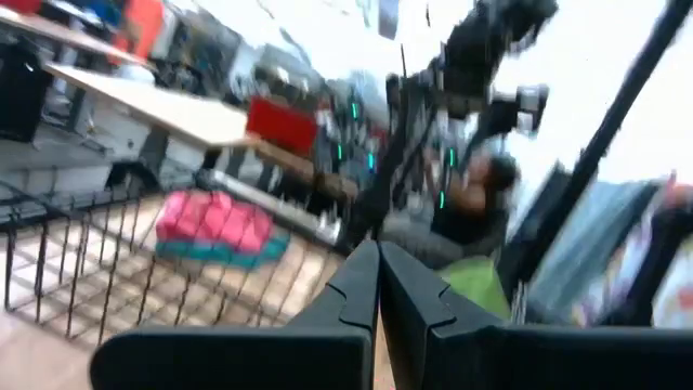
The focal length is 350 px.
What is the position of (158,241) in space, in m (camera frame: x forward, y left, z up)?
(0.494, 0.270, -0.061)

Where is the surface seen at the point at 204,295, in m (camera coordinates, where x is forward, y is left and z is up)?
(0.439, 0.182, -0.122)

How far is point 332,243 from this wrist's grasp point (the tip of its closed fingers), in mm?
682

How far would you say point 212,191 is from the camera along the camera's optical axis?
0.79 metres

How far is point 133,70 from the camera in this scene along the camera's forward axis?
3.52m

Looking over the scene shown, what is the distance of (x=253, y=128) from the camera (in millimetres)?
2156

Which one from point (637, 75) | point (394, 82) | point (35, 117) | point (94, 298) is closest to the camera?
point (94, 298)

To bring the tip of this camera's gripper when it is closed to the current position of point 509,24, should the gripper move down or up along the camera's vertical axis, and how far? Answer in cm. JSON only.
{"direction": "up", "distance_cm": 21.3}

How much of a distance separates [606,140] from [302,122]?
5.555 ft

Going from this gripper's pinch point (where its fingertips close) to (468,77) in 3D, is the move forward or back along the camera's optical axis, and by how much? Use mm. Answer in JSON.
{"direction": "forward", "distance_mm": 283}

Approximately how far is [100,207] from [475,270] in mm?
606

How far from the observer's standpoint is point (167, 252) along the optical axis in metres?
0.49

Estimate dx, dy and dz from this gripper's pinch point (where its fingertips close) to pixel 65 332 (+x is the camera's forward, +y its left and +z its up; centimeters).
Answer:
(19.6, 26.0, -9.9)

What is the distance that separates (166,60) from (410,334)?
19.291 feet

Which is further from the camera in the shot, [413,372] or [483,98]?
[483,98]

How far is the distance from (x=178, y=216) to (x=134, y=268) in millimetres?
109

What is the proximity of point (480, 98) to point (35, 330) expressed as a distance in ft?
1.58

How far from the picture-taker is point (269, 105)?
2134 mm

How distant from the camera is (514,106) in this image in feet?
1.21

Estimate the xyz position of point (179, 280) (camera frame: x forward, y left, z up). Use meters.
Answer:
(0.446, 0.217, -0.105)

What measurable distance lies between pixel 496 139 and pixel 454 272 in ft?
0.94

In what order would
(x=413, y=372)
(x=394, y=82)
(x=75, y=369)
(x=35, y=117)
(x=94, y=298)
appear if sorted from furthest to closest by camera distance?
(x=35, y=117) → (x=394, y=82) → (x=94, y=298) → (x=75, y=369) → (x=413, y=372)

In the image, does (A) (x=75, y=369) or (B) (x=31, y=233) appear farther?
(B) (x=31, y=233)

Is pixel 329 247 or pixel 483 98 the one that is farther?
pixel 329 247

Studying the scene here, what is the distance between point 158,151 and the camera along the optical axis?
155.6cm

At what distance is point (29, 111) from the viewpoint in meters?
2.69

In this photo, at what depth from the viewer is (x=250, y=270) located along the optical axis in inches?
21.74
